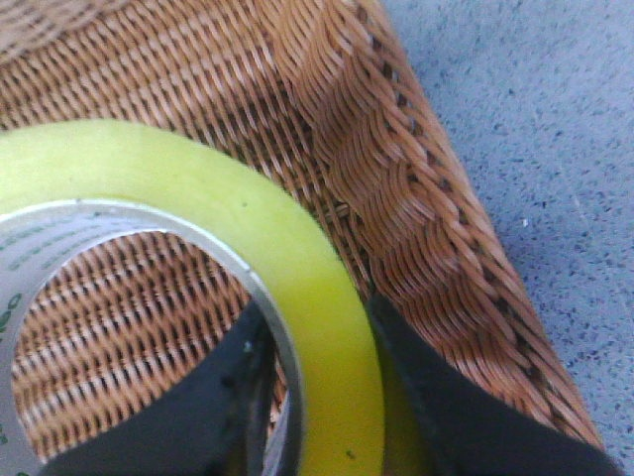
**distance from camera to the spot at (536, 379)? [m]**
0.152

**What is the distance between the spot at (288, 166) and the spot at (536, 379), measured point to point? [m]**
0.131

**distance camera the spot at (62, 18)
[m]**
0.234

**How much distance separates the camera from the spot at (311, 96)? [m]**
0.217

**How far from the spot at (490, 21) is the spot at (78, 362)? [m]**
0.247

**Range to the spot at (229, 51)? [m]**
0.231

